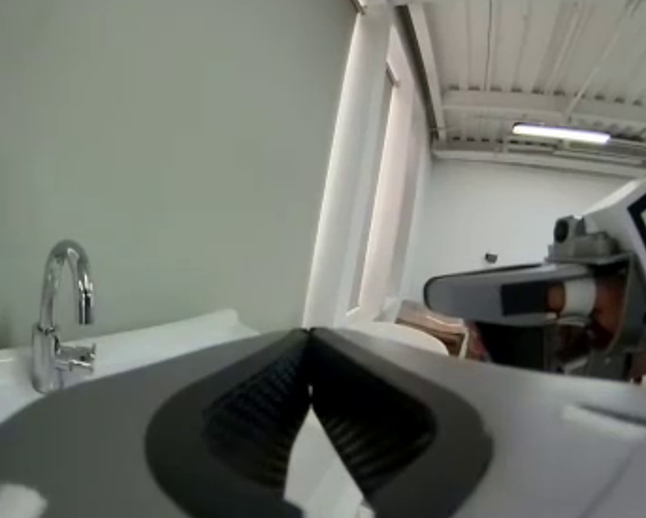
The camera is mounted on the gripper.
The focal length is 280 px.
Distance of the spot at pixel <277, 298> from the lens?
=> Around 133.7cm
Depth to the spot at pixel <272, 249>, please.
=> Around 119.3cm
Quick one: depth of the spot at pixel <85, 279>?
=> Around 26.3cm
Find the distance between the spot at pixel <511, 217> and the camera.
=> Around 383.1cm
